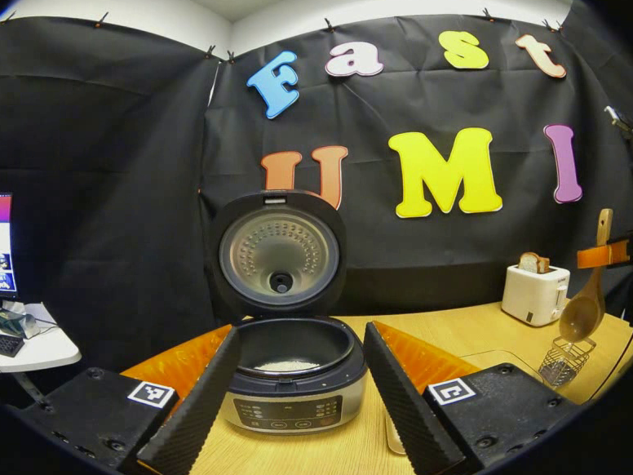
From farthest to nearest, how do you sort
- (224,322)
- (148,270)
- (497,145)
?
1. (224,322)
2. (148,270)
3. (497,145)

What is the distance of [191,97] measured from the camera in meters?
0.89

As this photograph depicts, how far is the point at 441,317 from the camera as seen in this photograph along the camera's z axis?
0.70 metres

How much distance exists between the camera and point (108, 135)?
0.61 metres

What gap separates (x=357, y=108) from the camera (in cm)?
78.2

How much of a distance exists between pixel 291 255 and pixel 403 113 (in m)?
0.66

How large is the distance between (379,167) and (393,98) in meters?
0.29

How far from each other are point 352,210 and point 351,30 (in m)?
0.89

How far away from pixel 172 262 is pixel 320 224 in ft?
2.43

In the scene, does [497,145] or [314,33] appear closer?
[497,145]

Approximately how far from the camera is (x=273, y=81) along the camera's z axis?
35.05 inches

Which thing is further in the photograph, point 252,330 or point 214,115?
point 214,115

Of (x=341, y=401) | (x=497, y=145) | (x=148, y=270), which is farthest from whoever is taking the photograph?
(x=148, y=270)

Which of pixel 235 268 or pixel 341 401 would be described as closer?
pixel 341 401

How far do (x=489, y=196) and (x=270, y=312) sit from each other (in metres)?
0.69

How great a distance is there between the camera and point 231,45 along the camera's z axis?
3.331ft

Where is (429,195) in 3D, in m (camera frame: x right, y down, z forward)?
(0.343, -0.138, 0.719)

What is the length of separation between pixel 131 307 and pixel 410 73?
1.36 m

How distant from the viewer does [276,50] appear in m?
0.87

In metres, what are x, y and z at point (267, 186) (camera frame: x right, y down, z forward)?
(-0.178, -0.208, 0.903)

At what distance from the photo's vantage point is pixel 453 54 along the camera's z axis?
0.59m

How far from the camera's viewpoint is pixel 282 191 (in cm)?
35.9

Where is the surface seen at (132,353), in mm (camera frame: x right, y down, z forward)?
(-666, 510, 683)
